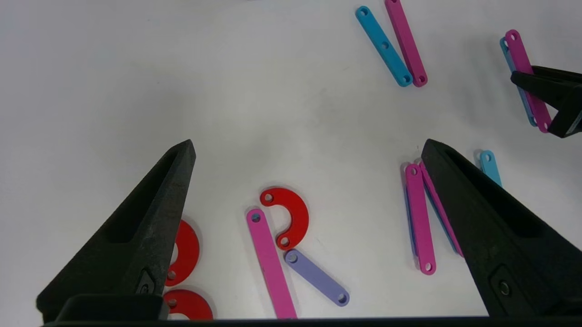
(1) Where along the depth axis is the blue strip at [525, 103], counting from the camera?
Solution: About 38.3 centimeters.
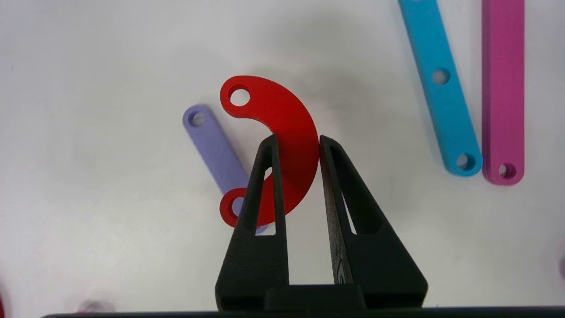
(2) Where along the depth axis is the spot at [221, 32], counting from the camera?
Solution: About 18.8 centimeters.
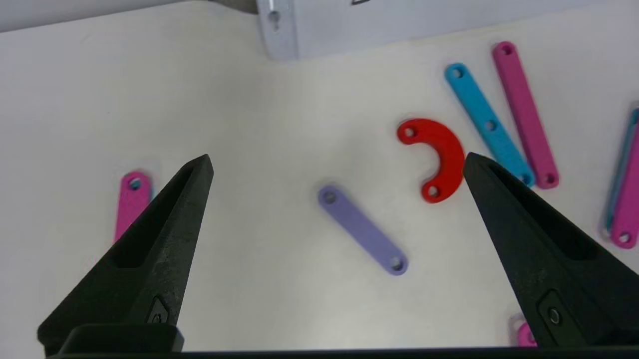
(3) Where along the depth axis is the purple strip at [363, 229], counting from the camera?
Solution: About 24.4 centimeters.
